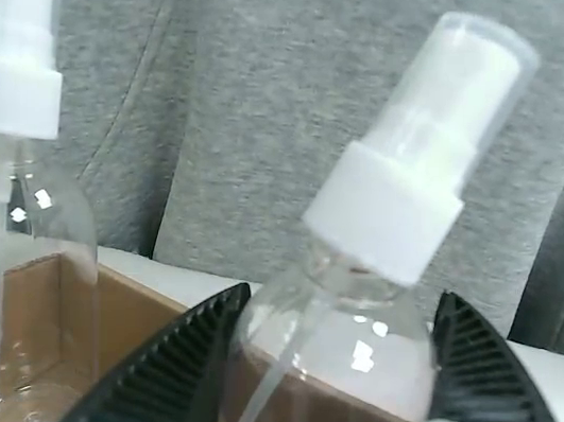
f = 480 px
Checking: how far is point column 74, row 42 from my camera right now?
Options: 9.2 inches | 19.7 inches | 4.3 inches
9.2 inches
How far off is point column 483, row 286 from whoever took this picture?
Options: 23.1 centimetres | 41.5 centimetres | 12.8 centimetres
23.1 centimetres
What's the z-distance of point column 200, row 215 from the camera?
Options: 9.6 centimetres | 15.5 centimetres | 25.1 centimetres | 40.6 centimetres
25.1 centimetres
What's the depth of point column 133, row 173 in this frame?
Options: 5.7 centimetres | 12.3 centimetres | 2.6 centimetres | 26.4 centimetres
26.4 centimetres
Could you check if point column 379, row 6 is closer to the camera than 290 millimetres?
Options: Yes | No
Yes
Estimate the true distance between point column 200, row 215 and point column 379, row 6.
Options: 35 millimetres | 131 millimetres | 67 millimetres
131 millimetres
